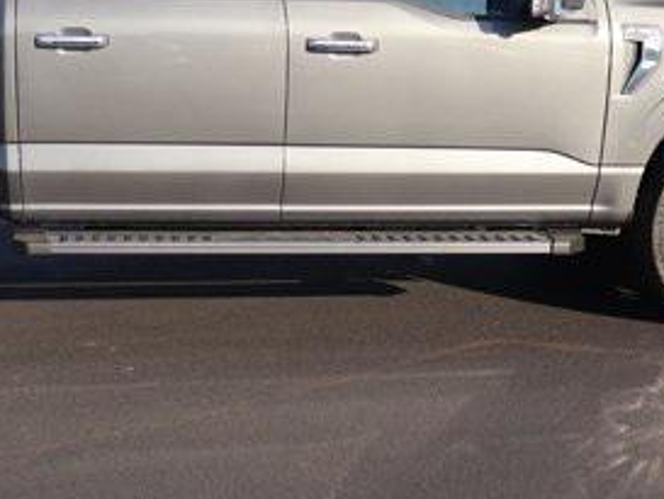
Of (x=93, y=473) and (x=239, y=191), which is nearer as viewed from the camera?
(x=93, y=473)

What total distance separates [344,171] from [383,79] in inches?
15.9

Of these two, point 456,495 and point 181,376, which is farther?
point 181,376

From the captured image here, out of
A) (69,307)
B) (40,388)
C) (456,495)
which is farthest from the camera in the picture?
(69,307)

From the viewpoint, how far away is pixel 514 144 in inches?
230

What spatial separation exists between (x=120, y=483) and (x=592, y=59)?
2.67 m

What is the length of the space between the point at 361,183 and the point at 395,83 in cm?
43

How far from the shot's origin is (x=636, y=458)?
186 inches

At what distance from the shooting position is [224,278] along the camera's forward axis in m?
6.89

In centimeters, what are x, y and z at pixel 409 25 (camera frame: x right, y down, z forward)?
(31, -89, 563)

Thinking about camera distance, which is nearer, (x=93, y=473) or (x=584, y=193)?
(x=93, y=473)

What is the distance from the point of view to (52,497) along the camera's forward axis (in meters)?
4.28

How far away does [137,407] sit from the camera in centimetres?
507

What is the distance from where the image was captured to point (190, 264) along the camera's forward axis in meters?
7.19

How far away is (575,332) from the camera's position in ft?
20.2

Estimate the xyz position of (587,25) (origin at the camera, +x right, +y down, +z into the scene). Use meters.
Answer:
(1.03, -0.91, 5.77)

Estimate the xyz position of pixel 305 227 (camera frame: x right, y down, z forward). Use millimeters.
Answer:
(-114, -92, 5915)

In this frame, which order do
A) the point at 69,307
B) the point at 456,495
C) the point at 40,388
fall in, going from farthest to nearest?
1. the point at 69,307
2. the point at 40,388
3. the point at 456,495

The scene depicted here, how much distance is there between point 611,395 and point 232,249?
155cm

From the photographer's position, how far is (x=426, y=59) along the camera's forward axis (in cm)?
565

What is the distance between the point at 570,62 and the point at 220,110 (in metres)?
1.43

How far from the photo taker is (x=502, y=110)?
18.9ft

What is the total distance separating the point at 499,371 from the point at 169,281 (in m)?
1.93
